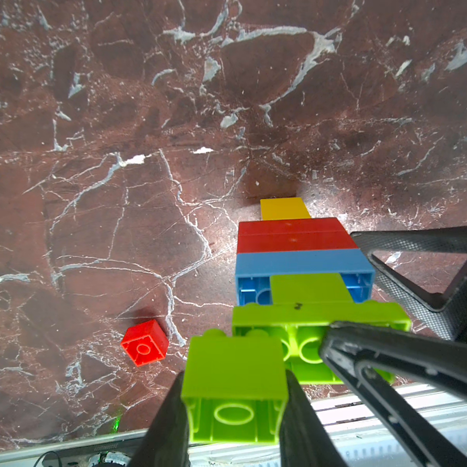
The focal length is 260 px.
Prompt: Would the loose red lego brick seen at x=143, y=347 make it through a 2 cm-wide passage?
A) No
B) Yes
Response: A

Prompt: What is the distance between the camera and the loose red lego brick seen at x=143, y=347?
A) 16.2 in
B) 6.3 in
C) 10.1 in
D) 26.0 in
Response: C

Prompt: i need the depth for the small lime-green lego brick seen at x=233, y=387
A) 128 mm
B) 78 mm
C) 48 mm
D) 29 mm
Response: B

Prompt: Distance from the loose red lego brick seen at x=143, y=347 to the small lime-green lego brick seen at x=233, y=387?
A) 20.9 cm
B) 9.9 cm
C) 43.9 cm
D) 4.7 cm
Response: A

